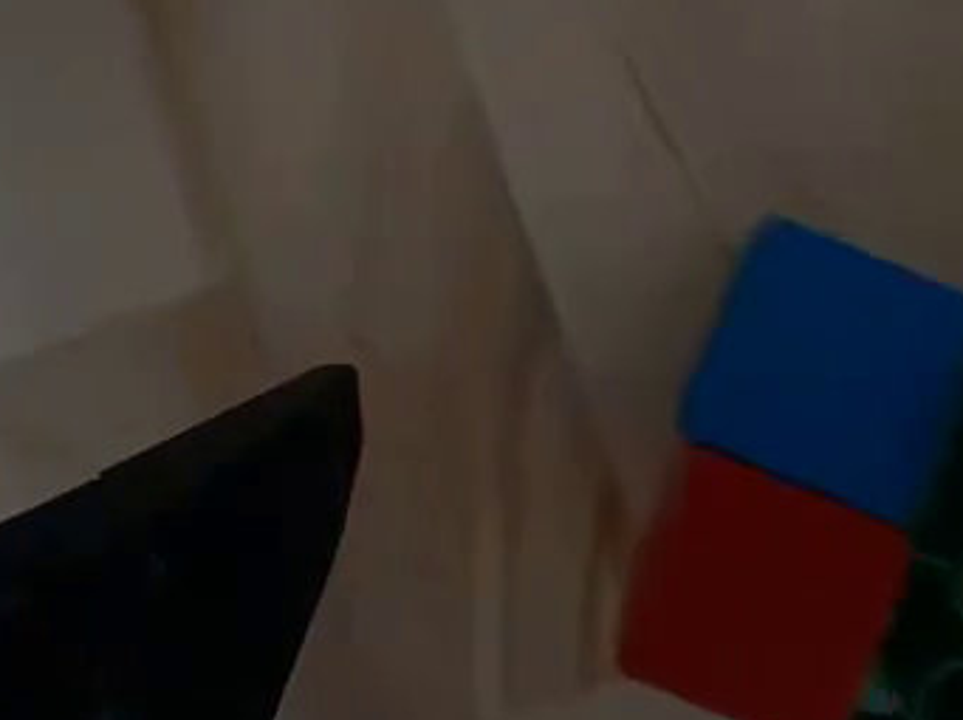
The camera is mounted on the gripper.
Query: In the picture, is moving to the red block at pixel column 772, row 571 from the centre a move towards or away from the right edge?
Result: towards
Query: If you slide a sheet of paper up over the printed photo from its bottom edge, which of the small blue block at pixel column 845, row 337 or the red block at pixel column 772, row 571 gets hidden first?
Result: the red block
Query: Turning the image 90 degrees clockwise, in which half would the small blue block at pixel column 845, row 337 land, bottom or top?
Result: bottom
